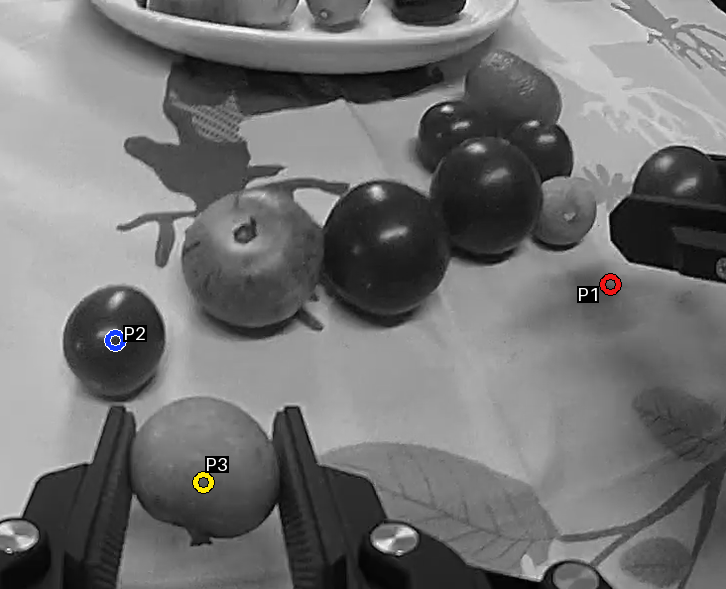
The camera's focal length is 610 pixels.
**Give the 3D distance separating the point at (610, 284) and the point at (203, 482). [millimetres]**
177 millimetres.

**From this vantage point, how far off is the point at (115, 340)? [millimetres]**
147 millimetres.

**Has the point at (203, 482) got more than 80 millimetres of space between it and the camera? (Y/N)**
Y.

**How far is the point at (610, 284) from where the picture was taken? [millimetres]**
222 millimetres.

